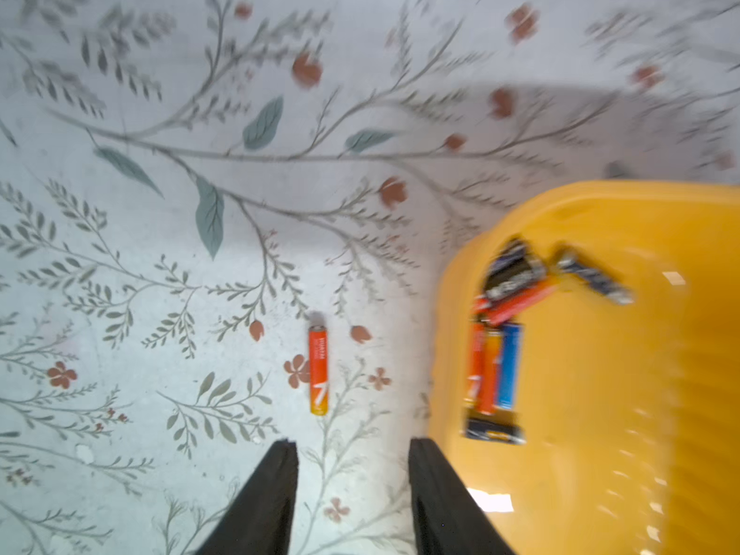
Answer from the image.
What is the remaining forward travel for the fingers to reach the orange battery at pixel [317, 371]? 6.5 cm.
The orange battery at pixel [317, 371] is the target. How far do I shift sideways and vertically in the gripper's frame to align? Left: 2.4 cm, then down: 2.8 cm.
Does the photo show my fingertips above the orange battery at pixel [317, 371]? No.
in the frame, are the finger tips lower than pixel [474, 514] No.
